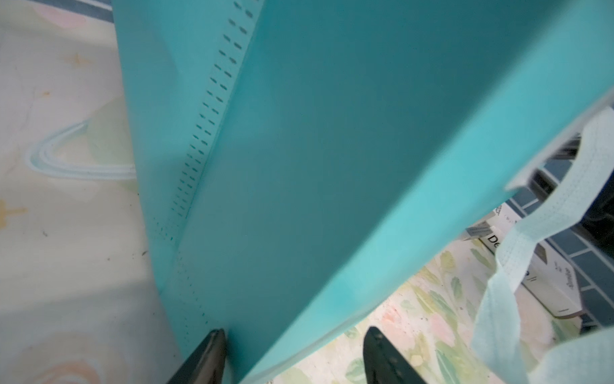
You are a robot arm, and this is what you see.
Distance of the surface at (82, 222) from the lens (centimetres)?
about 17.3 cm
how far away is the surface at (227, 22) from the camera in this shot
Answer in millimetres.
about 68 mm
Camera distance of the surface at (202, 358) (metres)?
about 0.070 m
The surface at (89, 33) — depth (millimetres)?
about 310 mm
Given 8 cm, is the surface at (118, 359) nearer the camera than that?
no
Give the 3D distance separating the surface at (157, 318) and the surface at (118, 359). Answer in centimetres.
about 3.0 cm
